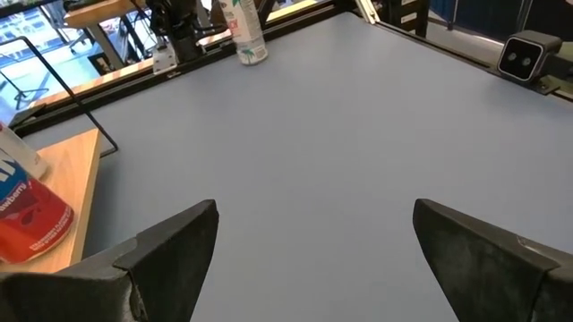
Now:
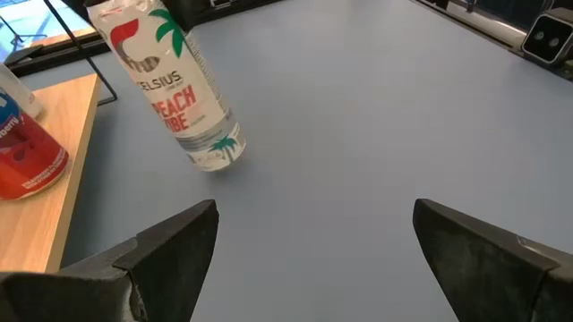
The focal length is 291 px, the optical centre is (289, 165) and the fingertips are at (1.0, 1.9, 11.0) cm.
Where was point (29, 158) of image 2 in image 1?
[37, 221]
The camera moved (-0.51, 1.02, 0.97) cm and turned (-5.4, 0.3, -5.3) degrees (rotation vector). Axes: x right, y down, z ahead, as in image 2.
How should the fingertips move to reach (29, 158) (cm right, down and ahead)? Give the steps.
Same point in image 1: (37, 221)
Lens distortion: small
Without the rotation = (37, 221) rotated by (5.4, -0.3, 5.3) degrees = (34, 170)
Shift in y = 170 - 158 = 12 px
Pixels from centre = 170 - 165 = 5 px
Depth = (focal length * move down - pixels from centre * move ahead) / shift = (291 * 1.02 - 5 * 0.97) / 12 = (296.82 - 4.85) / 12 = 291.97 / 12 = 24.3 cm
Right of the camera ~ -22.0 cm
Down from the camera ~ -0.6 cm
From the fingertips = (right, down, depth) - fingertips = (-22.0, -0.6, 24.3) - (1.0, 1.9, 11.0) = (-23.0, -2.5, 13.3) cm
Between the fingers? no
